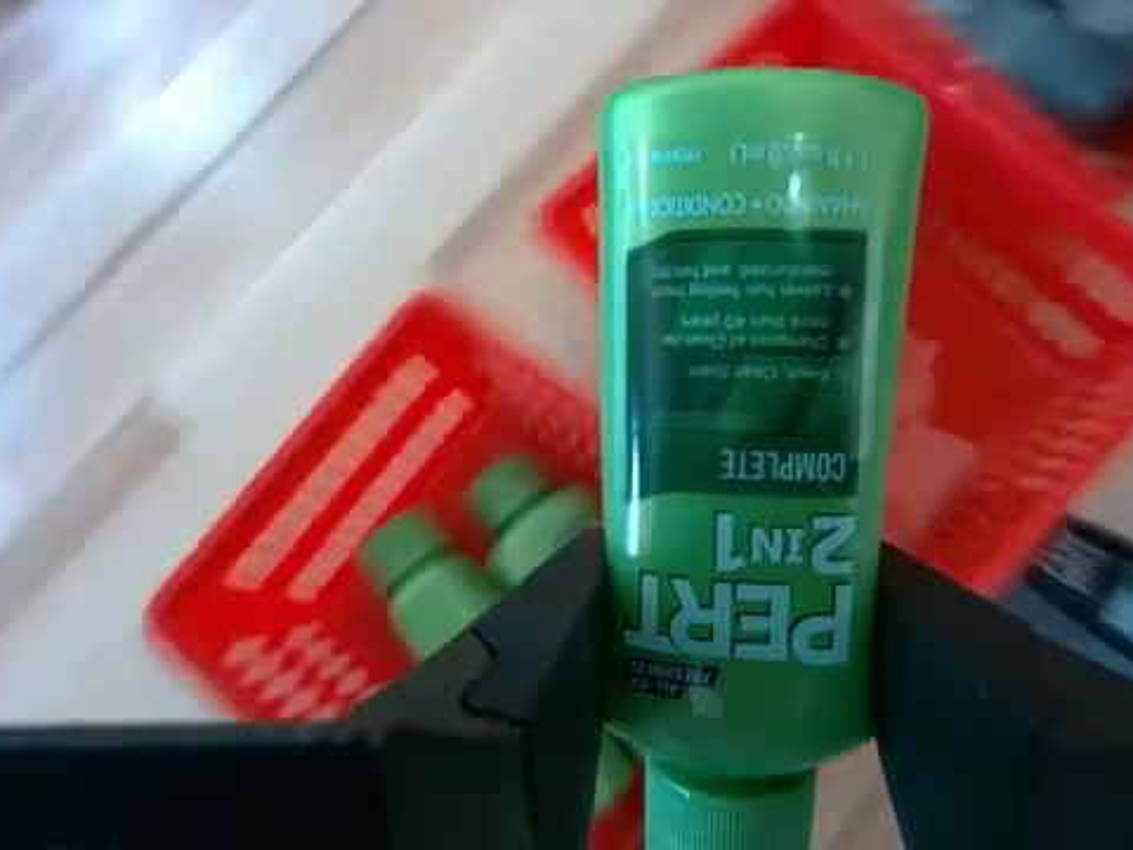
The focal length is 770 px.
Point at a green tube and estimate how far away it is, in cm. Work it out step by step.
Location: (758, 161)
Edge pixels: (605, 460), (886, 460)
Size in the image = 886 - 605 = 281 px
Physical size ~ 3.1 cm
Distance from the camera = focal length * physical size / size in the image = 770 * 3.1 / 281 = 8.5 cm
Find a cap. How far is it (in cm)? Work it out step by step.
Location: (706, 815)
Edge pixels: (645, 806), (813, 806)
Size in the image = 813 - 645 = 168 px
Physical size ~ 2.0 cm
Distance from the camera = focal length * physical size / size in the image = 770 * 2.0 / 168 = 9.2 cm
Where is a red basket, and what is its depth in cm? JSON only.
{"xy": [1063, 319], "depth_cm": 24.9}
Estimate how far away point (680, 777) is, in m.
0.087
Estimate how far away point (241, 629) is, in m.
0.245
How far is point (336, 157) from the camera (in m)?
0.328
